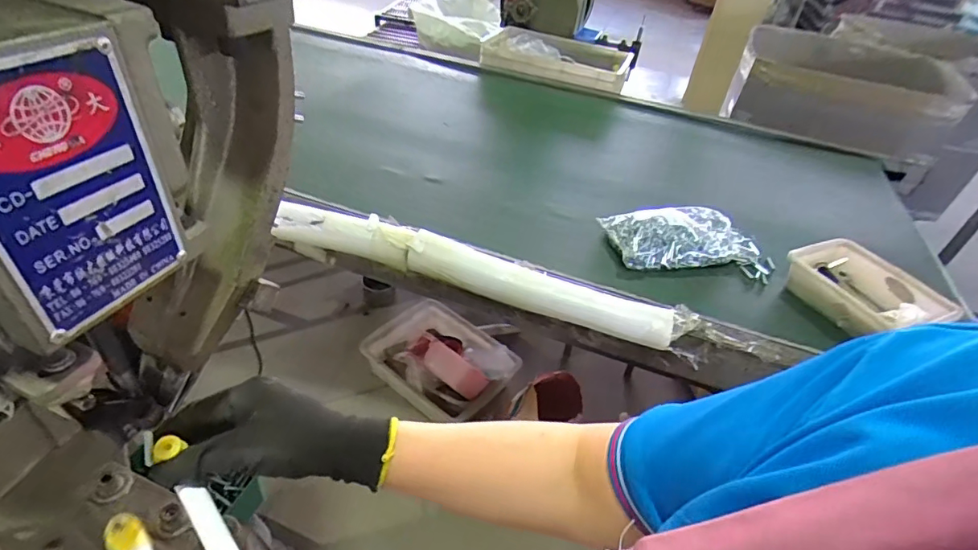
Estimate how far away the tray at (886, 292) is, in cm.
92.0
